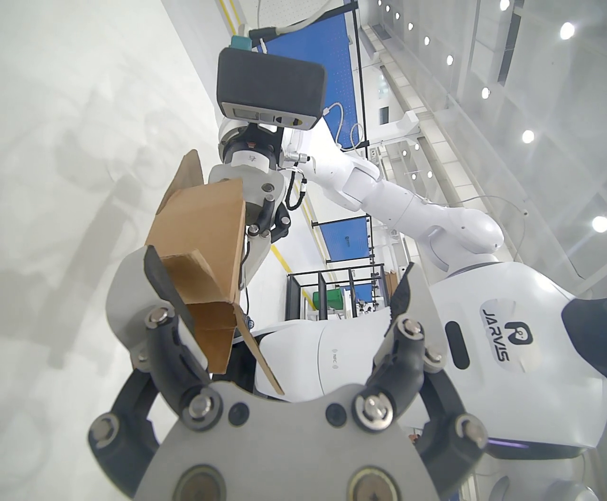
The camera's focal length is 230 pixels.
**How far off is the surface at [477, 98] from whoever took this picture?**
375.8 cm

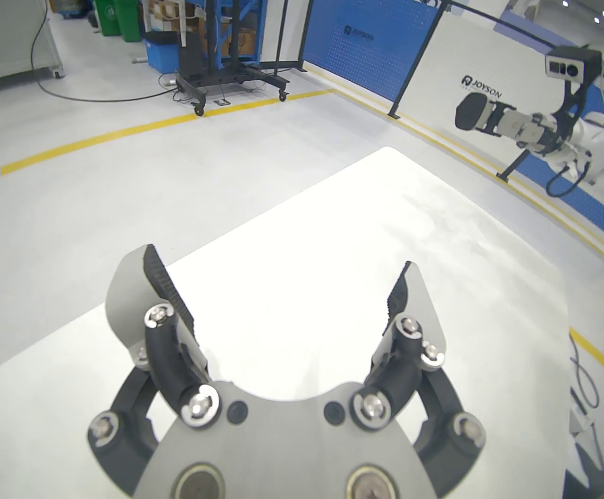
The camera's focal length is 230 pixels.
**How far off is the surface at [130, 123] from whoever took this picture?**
156.0 cm

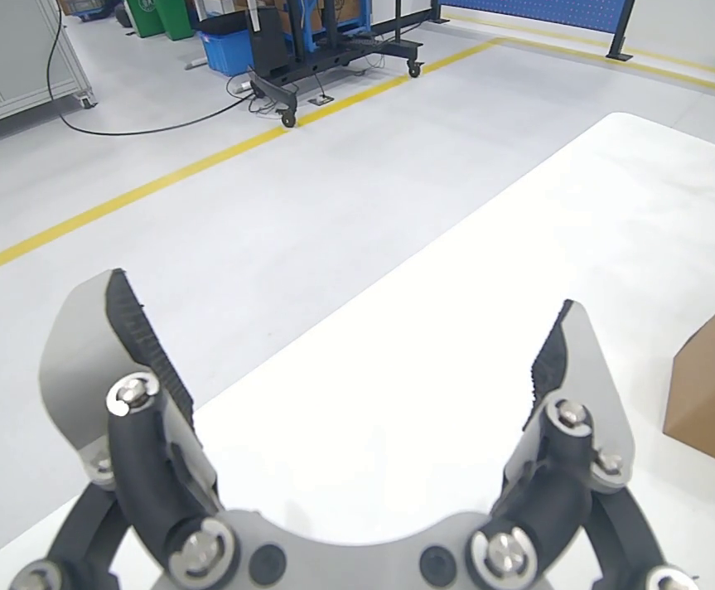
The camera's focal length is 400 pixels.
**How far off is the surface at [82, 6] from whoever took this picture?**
408.0 cm

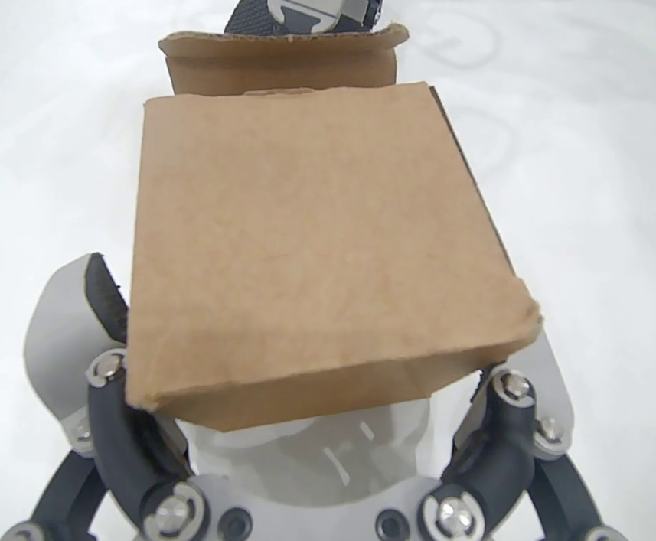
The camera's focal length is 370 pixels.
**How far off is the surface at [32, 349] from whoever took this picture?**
8.1 cm

